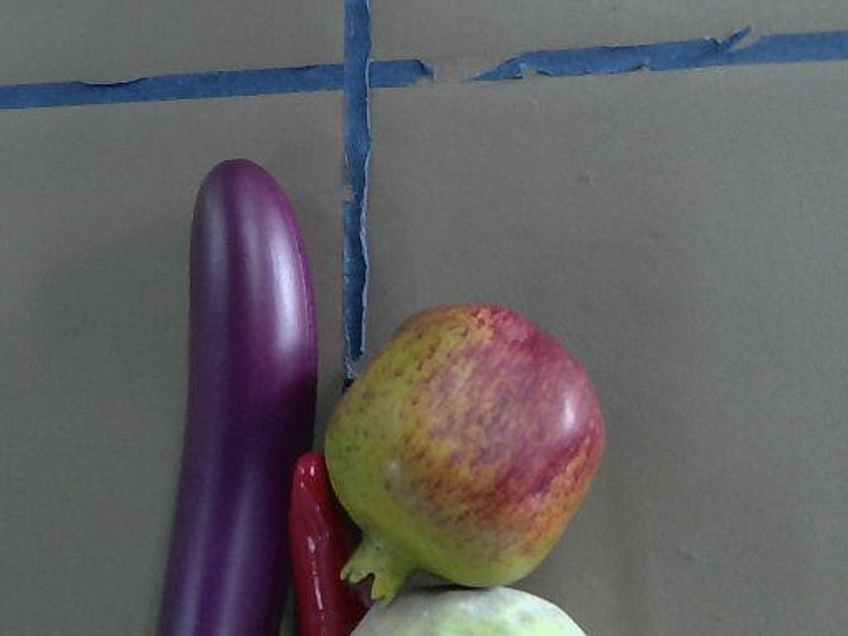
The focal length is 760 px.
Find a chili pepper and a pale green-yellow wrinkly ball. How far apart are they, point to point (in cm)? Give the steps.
Chili pepper: at (333, 605), depth ≈ 22.6 cm
Pale green-yellow wrinkly ball: at (435, 621), depth ≈ 20.0 cm
Offset in the image plane ≈ 2.9 cm
Depth offset = 22.6 - 20.0 = 2.6 cm
Distance = sqrt(offset in the image plane^2 + depth offset^2) = sqrt(2.9^2 + 2.6^2) = 3.9 cm
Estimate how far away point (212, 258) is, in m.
0.249
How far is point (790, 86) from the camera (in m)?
0.257
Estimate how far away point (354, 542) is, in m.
0.227
